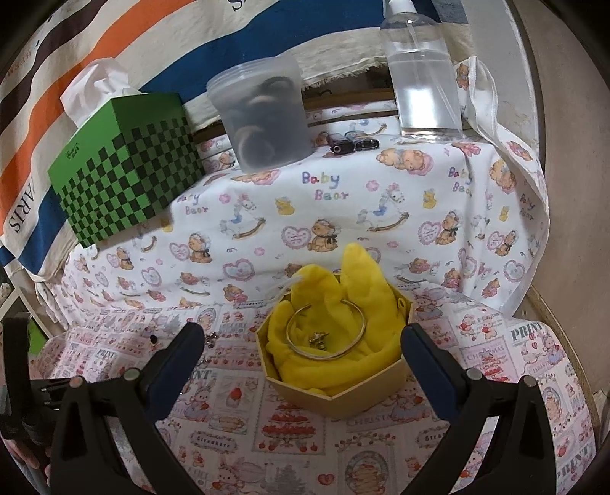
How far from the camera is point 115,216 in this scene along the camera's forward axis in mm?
192

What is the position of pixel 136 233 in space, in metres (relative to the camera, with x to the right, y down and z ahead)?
(-0.201, -0.028, 0.228)

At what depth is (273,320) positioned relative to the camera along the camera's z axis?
0.195 m

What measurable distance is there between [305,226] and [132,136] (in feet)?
0.639

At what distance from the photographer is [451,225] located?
0.203 metres

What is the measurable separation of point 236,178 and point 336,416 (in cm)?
21.7

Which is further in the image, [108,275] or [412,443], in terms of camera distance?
[108,275]

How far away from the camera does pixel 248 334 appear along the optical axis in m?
0.232

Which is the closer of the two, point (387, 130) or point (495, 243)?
point (495, 243)

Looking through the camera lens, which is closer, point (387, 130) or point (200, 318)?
point (387, 130)

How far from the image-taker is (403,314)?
164 mm

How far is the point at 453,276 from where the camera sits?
0.237 meters

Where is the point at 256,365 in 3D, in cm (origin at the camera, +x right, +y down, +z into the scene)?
(-4.4, 10.1, 19.9)

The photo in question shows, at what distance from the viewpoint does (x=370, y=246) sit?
8.78 inches

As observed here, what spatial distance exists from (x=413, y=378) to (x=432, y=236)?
13.5cm

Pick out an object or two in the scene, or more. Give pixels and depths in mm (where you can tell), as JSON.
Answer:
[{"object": "green chequered tissue box", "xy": [129, 167], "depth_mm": 162}, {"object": "frosted tub", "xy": [267, 114], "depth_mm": 176}, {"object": "small earring", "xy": [318, 337], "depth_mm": 190}, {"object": "clear pump bottle", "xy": [422, 76]}, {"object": "hexagonal cardboard box", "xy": [335, 389]}]

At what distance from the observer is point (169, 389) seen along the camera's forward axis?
6.5 centimetres

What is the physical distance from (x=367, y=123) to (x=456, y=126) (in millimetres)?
111
